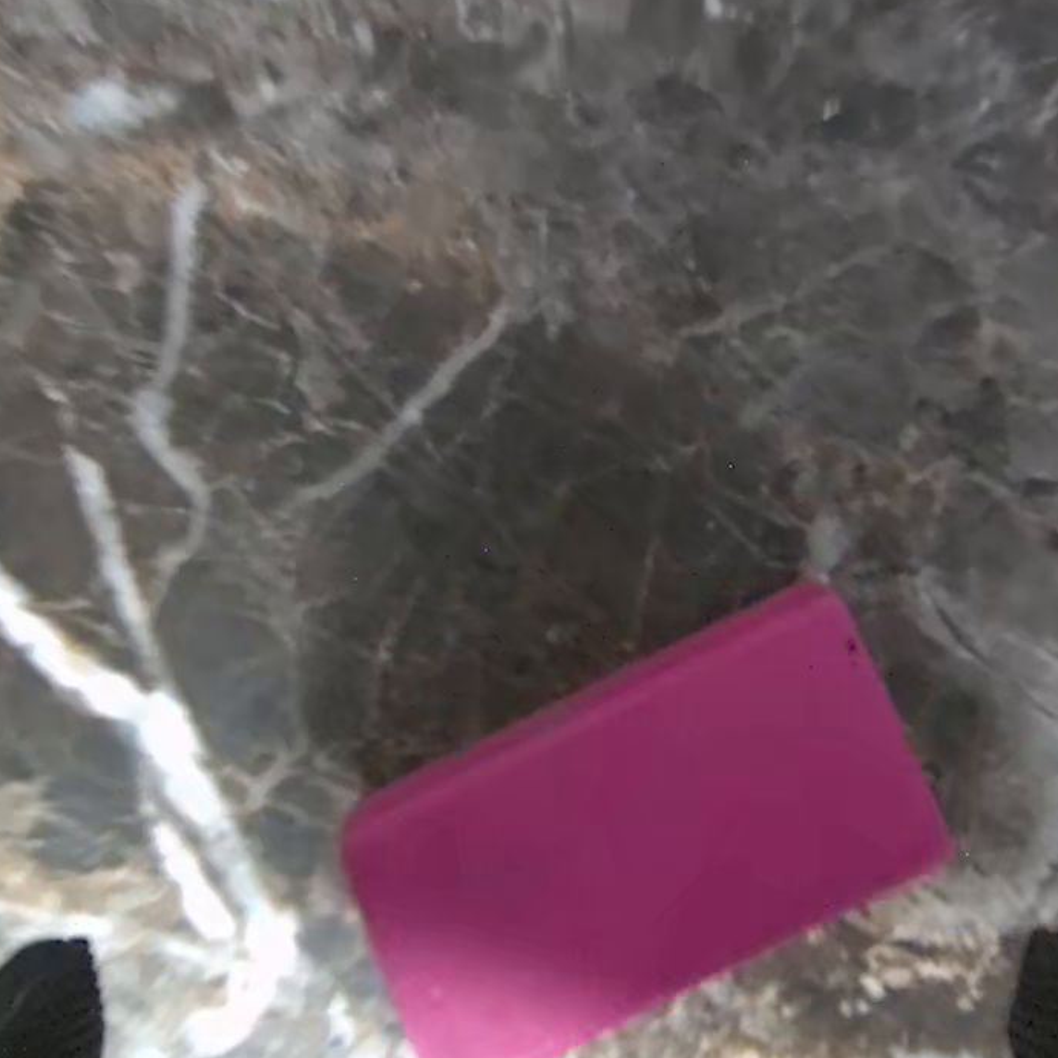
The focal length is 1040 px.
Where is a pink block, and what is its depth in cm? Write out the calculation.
Position in the image: (701, 808)
Edges: (380, 967), (894, 713)
Span in the image = √((894 - 380)² + (967 - 713)²) = 573 px
Actual span ≈ 6.0 cm
Distance from the camera = focal length × actual span / span in the image = 1040 × 6.0 / 573 = 10.9 cm
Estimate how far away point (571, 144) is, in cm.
13.1
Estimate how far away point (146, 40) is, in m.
0.133
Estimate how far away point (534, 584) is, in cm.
12.7
